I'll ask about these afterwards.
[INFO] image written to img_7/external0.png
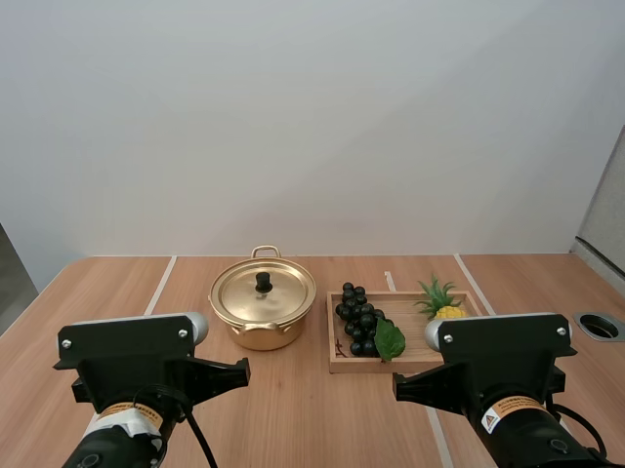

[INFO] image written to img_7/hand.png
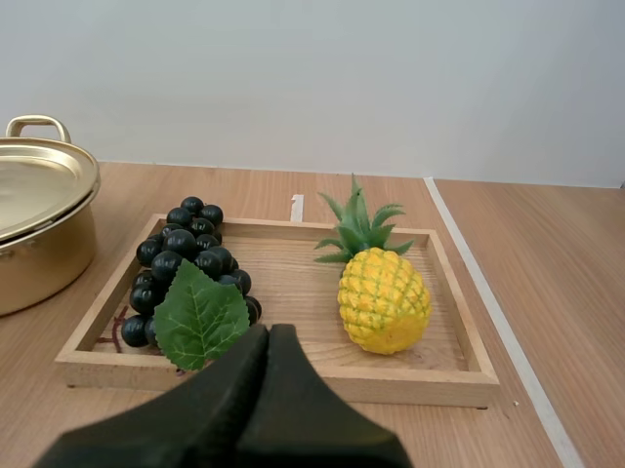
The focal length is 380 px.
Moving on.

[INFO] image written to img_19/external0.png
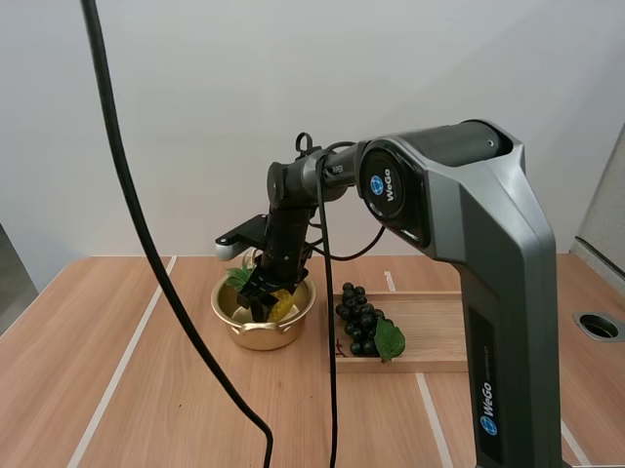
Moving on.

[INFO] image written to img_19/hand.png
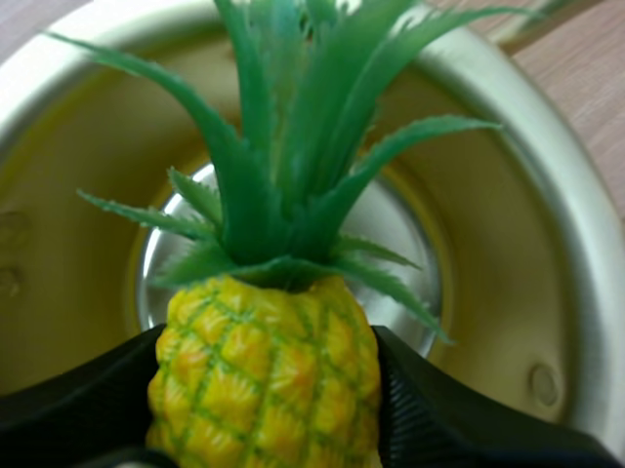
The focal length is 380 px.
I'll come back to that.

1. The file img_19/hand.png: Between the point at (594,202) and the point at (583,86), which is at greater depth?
The point at (583,86).
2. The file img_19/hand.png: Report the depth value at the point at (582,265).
76 mm.
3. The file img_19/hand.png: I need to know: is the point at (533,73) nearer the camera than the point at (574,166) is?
No.
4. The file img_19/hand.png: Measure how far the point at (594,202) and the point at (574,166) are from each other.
8 mm.
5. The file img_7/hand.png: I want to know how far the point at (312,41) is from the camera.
395 mm.
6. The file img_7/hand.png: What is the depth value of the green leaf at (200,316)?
218 mm.
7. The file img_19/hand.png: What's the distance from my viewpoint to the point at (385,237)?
145 mm.
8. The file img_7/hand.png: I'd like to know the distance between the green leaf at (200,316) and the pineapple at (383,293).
107 mm.
